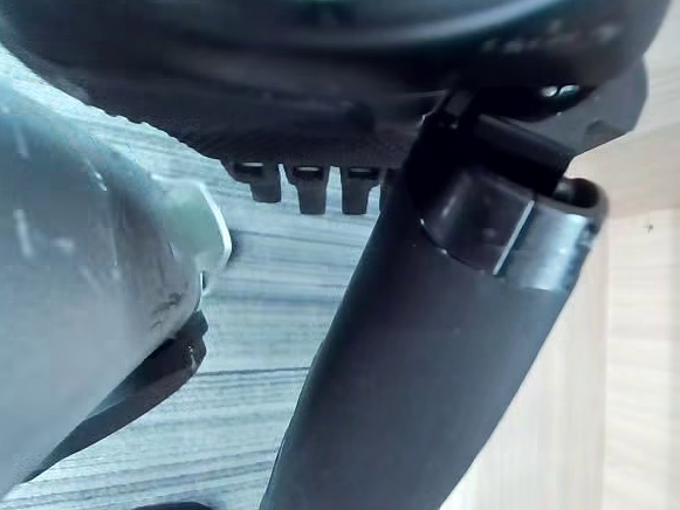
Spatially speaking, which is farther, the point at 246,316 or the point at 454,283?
the point at 246,316

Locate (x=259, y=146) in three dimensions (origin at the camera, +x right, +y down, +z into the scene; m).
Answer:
(-0.017, -0.023, 0.076)

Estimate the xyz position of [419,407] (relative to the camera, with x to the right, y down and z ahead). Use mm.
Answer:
(12, 23, 52)

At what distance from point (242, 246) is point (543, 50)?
1.498ft

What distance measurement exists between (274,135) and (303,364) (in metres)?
0.46

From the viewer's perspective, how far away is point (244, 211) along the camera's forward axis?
0.48m

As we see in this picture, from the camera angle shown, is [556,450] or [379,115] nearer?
[379,115]

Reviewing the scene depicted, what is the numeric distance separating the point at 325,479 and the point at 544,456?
708 mm

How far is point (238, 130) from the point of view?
0.07 metres

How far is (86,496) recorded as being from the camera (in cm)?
38.9

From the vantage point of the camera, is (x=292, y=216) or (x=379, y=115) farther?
(x=292, y=216)

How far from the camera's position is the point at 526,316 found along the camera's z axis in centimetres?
4.7

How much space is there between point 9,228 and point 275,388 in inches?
17.73

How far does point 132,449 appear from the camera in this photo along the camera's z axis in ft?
1.34

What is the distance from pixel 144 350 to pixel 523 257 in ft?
0.37

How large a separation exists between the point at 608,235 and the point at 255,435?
2.401 ft

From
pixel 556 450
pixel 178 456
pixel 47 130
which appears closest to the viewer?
pixel 47 130

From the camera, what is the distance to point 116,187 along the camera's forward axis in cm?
10.4

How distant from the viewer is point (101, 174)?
0.323 feet

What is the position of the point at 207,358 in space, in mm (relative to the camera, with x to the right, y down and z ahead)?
(-165, 130, 445)

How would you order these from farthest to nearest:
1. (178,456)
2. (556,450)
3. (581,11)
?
(556,450), (178,456), (581,11)

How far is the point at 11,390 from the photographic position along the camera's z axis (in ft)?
0.22

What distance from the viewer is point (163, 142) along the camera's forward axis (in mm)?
446
